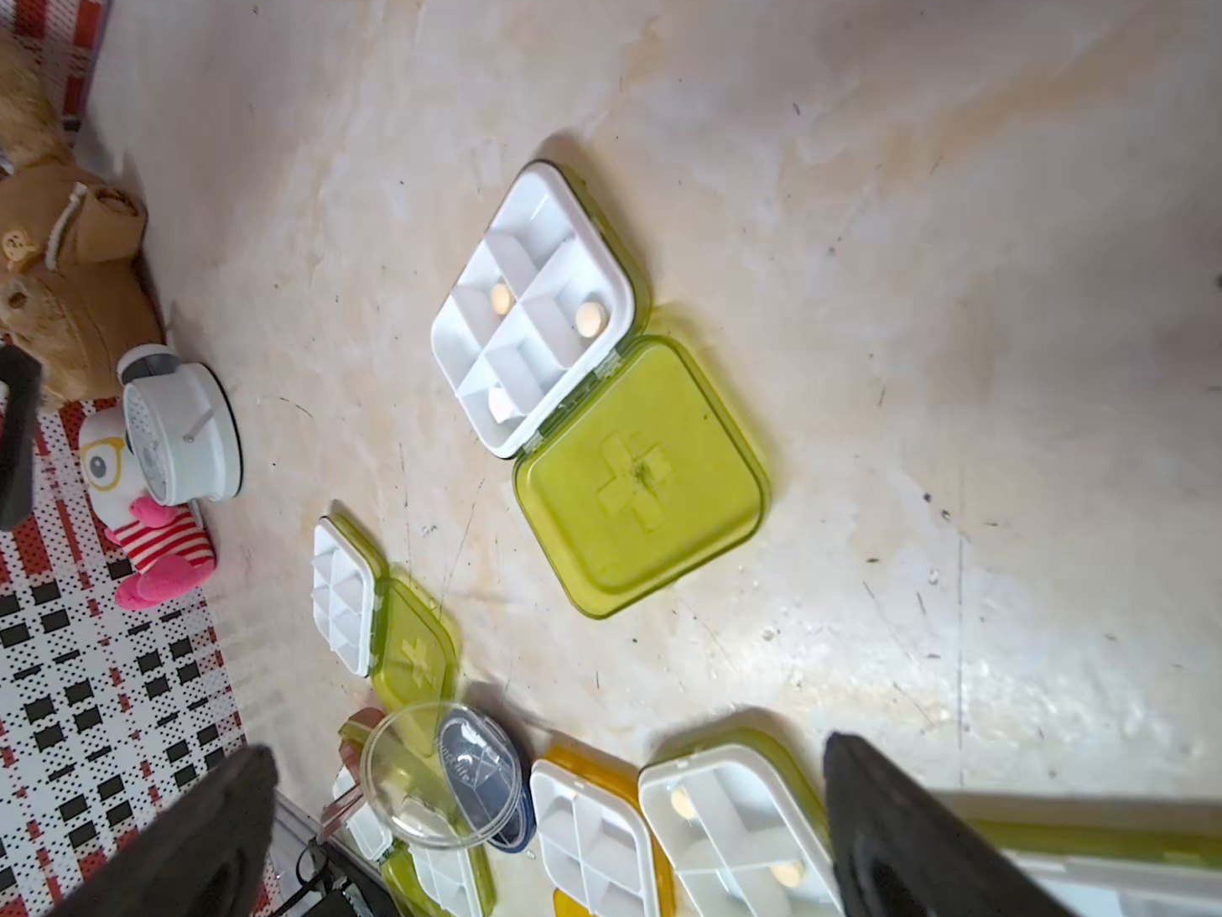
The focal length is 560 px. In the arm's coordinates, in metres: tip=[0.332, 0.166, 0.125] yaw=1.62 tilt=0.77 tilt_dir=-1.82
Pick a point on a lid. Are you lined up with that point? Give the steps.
Lid: at (641, 490)
Spot straight below the gripper: (795, 570)
Gap right in the picture ~ -0.055 m
Gap up in the picture ~ 0.014 m
Picture right, in the arm's axes = (cos(yaw), sin(yaw)) = (cos(1.62), sin(1.62)) = (-0.049, 0.999)
Picture up, in the arm's axes = (-sin(yaw), cos(yaw)) = (-0.999, -0.049)
Move = gap right * picture right + gap up * picture up = -0.055 * (-0.049, 0.999) + 0.014 * (-0.999, -0.049) = (-0.011, -0.056) m
Goal = tip + move = (0.332, 0.166) + (-0.011, -0.056) = (0.321, 0.110) m
Distance to move = sqrt((-0.011)**2 + (-0.056)**2) = 0.057 m
Lined up (within 0.02 m)? 0.057 >= 0.02, so no
